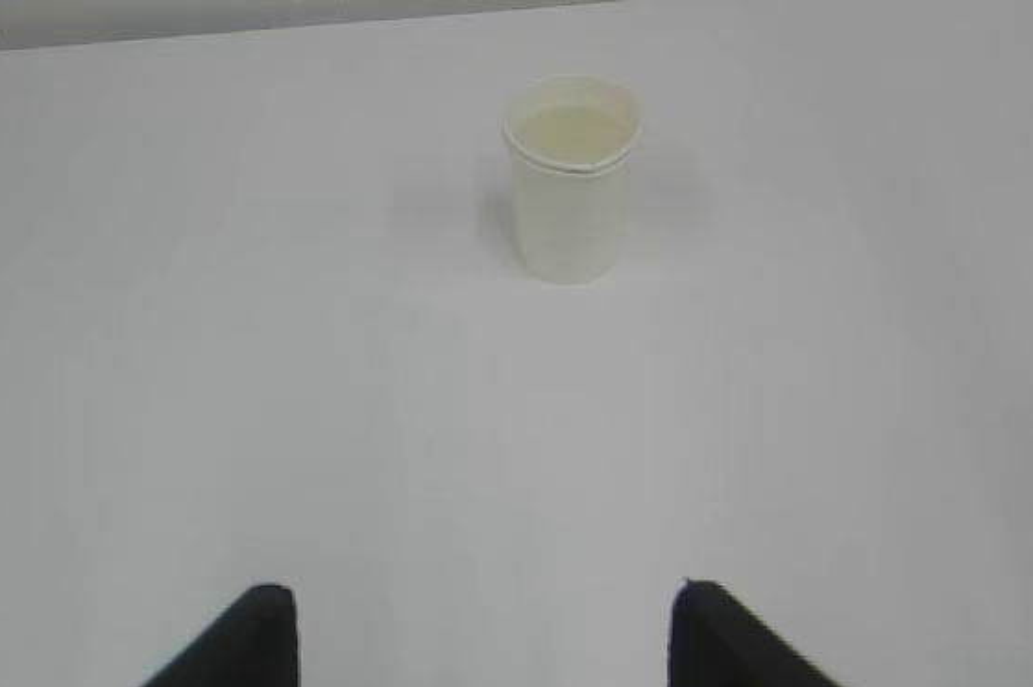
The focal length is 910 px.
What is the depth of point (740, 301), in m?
0.479
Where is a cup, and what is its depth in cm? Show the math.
Pixel: (571, 128)
Endpoints: (571, 76), (571, 283)
Span in the image = 283 - 76 = 207 px
True span ≈ 10.4 cm
Depth = focal length × true span / span in the image = 910 × 10.4 / 207 = 45.7 cm
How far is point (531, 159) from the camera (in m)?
0.427
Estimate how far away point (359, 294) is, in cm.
49.2
